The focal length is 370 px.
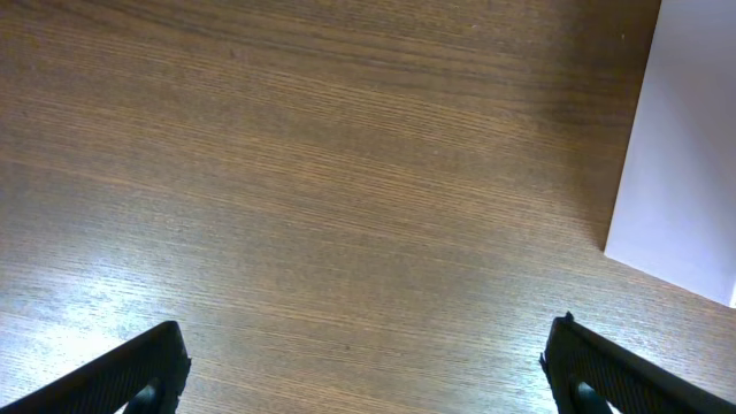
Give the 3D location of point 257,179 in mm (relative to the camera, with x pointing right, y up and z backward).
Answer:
(-77, 19, -257)

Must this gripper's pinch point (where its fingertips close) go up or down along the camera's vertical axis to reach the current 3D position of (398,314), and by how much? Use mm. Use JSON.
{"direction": "down", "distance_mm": 43}

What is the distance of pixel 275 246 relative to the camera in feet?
0.863

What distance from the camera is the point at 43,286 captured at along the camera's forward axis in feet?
0.876

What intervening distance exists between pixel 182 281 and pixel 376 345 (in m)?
0.148

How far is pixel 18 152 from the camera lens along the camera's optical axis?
0.833 ft

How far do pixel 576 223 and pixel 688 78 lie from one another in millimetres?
105

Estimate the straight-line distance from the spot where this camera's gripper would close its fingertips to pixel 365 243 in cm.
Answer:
16.8

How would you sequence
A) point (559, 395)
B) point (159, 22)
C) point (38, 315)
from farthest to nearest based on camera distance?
point (38, 315), point (159, 22), point (559, 395)

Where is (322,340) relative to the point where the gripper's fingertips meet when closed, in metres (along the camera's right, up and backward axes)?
(-0.033, -0.063, -0.177)

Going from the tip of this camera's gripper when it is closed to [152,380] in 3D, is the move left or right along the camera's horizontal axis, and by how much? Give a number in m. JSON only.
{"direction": "left", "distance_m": 0.046}

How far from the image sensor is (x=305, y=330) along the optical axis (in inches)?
10.68

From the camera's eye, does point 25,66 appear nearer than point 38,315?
Yes

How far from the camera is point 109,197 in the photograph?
258 millimetres

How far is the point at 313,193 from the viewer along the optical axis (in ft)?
0.846

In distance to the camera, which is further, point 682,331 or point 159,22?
point 682,331

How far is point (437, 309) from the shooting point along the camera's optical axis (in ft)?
0.883

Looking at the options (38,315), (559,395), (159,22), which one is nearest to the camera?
(559,395)

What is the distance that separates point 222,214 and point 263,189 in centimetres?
3.5

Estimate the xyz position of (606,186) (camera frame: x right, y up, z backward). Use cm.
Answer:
(16.5, 1.5, -25.7)

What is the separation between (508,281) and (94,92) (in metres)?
0.313

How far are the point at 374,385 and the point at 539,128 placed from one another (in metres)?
0.219

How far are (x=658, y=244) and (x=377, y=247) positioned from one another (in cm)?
16.9

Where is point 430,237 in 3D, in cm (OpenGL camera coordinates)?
(4.3, -2.0, -26.2)

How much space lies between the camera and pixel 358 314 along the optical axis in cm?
27.0

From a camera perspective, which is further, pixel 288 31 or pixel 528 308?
pixel 528 308

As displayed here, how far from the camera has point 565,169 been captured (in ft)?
0.838
